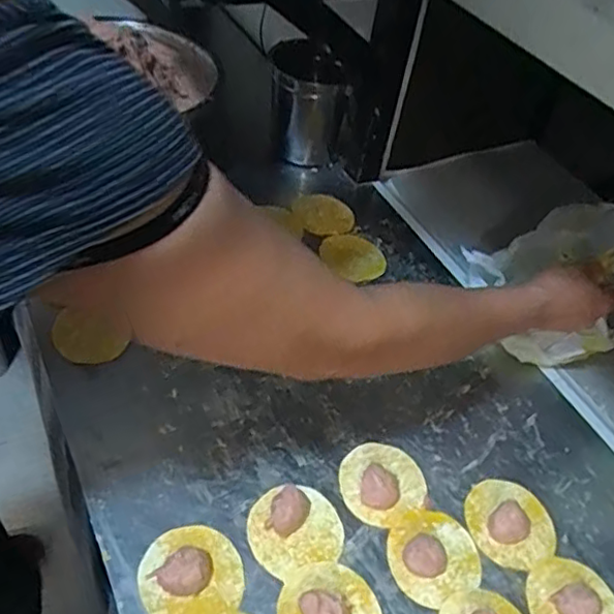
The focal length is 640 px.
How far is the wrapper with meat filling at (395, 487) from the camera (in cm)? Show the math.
Endpoints: (338, 485), (427, 486)
Physical size: about 8.0 cm
Size in pixels = sqrt((427 - 338)^2 + (486 - 485)^2) = 89 px
Distance = focal length * physical size / size in pixels = 640 * 8.0 / 89 = 57.5 cm
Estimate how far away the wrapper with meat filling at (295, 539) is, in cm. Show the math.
Endpoints: (246, 533), (344, 533)
Physical size: about 8.2 cm
Size in pixels = 344 - 246 = 98 px
Distance = focal length * physical size / size in pixels = 640 * 8.2 / 98 = 53.6 cm
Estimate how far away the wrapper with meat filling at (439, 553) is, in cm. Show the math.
Endpoints: (407, 514), (453, 594)
Physical size: about 7.8 cm
Size in pixels = sqrt((453 - 407)^2 + (594 - 514)^2) = 92 px
Distance = focal length * physical size / size in pixels = 640 * 7.8 / 92 = 54.3 cm
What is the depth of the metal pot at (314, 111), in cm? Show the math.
Endpoints: (306, 38), (317, 167)
Physical size: about 17.9 cm
Size in pixels = sqrt((317 - 306)^2 + (167 - 38)^2) = 129 px
Distance = focal length * physical size / size in pixels = 640 * 17.9 / 129 = 88.8 cm
